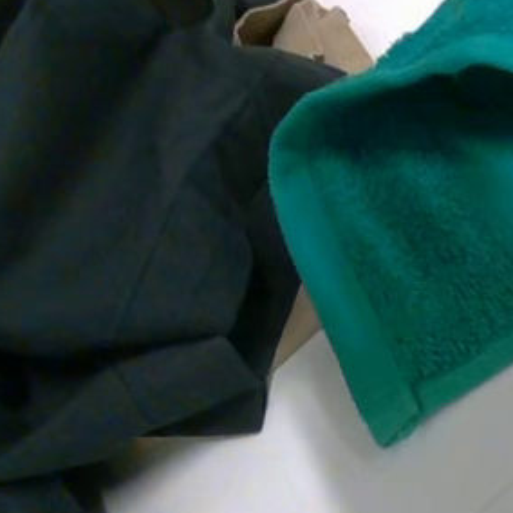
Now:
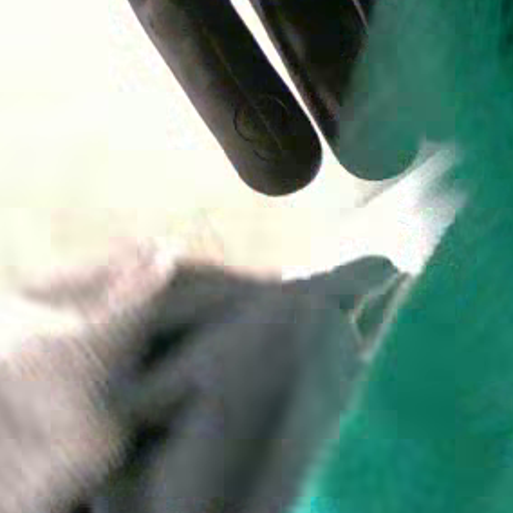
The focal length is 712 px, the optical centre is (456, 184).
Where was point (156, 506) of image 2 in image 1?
out of view
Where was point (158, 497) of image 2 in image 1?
out of view
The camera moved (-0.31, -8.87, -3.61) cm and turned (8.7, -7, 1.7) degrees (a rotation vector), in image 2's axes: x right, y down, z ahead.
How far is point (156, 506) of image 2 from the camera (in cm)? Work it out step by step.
Match in image 1: out of view, so can't triangulate
Estimated depth ~ 26.7 cm
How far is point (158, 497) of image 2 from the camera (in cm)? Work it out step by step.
Match in image 1: out of view, so can't triangulate
Estimated depth ~ 26.8 cm
